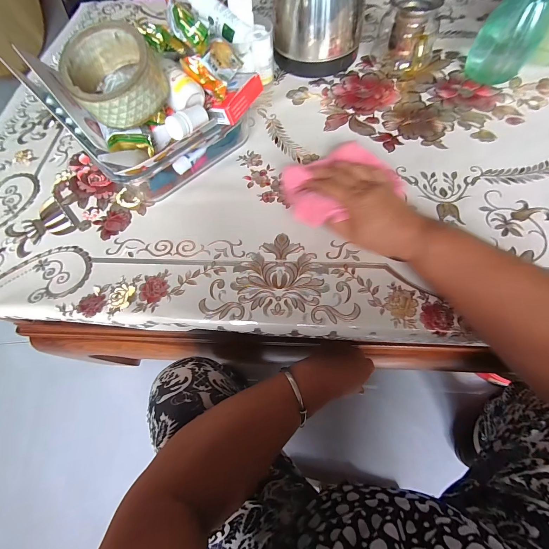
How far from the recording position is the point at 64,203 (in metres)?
0.393

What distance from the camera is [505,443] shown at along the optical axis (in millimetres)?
360

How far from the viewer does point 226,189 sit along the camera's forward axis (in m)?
0.386

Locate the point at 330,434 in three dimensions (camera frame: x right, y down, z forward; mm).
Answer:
(143, 411, 693)

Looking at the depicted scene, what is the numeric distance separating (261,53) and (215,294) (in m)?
0.394

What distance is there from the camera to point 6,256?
0.362 meters

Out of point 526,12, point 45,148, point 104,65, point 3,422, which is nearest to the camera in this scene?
point 104,65

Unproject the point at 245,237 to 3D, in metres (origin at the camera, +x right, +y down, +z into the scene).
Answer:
(-0.038, -0.048, 0.349)

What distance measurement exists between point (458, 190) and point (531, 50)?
259mm

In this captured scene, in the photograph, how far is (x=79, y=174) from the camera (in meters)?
0.416

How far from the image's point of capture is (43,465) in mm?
815

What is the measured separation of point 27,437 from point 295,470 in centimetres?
95.1

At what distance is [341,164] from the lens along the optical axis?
1.144 ft

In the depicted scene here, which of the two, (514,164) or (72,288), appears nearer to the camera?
(72,288)

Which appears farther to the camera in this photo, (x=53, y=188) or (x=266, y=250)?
(x=53, y=188)

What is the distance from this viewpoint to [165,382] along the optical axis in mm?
335

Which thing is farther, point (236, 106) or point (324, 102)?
point (324, 102)

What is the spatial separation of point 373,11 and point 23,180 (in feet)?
2.353

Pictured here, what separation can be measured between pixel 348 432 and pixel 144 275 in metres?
0.641

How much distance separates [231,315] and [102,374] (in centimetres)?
90.6

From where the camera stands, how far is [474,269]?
238mm

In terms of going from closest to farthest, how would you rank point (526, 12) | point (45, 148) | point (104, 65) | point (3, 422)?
1. point (104, 65)
2. point (526, 12)
3. point (45, 148)
4. point (3, 422)

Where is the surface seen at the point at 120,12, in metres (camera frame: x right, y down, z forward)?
(-0.358, -0.611, 0.631)
